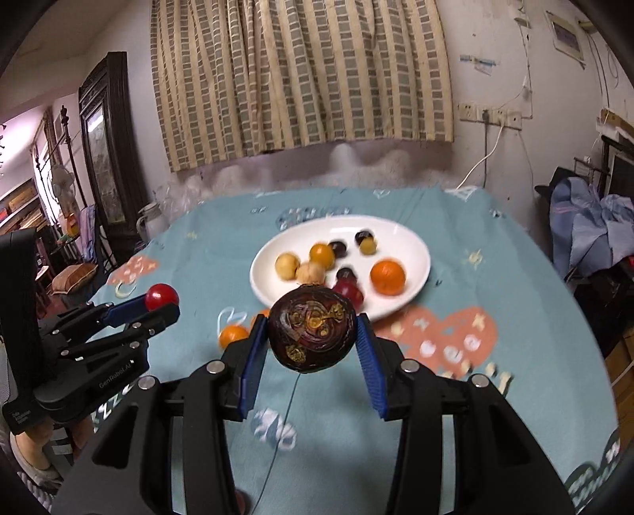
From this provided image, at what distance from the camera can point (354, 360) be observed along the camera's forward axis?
23.5 cm

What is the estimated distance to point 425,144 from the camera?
90.6cm

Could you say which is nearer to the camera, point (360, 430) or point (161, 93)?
point (360, 430)

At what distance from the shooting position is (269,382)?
226 mm

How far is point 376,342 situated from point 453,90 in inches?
45.04

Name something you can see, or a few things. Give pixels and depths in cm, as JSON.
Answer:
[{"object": "plate", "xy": [270, 289], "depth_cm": 33.7}, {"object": "dark purple-brown fruit", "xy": [312, 329], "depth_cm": 10.9}]

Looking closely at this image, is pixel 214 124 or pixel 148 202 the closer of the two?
pixel 214 124

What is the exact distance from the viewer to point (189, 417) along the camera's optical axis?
0.159 feet

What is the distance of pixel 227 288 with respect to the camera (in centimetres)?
36.9

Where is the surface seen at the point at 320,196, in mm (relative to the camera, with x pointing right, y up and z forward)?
(19, 165, 635)

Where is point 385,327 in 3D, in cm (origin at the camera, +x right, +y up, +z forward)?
(8.4, -8.0, 26.8)

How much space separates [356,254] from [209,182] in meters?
1.182

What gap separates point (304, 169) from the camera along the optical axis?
1118 mm

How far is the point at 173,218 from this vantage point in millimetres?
1105

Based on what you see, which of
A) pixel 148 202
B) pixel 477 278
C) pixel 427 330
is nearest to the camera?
pixel 427 330

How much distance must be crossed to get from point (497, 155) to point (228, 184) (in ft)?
4.566

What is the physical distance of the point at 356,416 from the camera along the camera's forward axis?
0.595 ft
